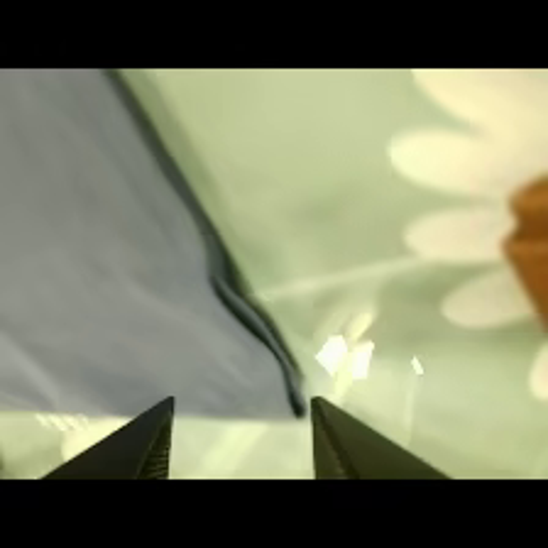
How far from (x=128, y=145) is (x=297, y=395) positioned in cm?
11.0

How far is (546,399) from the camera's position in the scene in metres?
0.155

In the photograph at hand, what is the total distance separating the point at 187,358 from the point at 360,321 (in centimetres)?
9.2

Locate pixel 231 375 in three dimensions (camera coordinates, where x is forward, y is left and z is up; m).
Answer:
(0.232, 0.003, -0.029)

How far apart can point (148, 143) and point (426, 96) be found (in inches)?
3.52

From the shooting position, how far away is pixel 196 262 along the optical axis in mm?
202

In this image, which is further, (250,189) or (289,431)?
(289,431)

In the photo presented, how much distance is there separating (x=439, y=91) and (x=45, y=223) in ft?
0.565

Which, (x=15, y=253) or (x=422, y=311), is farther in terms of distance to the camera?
(x=15, y=253)

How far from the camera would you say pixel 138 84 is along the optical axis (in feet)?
0.551

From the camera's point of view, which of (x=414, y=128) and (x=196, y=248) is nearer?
(x=414, y=128)

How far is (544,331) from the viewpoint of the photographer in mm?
144

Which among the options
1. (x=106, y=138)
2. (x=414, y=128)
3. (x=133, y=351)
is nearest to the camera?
(x=414, y=128)

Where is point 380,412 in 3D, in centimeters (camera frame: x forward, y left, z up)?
(19.6, -5.0, -3.8)

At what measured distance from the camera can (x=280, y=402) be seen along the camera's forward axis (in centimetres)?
22.5

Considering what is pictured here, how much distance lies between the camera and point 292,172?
6.17 inches

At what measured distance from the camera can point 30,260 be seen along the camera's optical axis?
0.264 metres

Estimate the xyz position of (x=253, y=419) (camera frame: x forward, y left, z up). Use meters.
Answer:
(0.243, -0.007, -0.050)

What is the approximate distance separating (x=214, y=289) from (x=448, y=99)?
0.349ft

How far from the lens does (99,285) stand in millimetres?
245

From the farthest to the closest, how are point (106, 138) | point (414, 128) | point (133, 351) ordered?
point (133, 351) → point (106, 138) → point (414, 128)

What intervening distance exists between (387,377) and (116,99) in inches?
4.92

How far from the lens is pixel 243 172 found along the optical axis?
0.166 metres
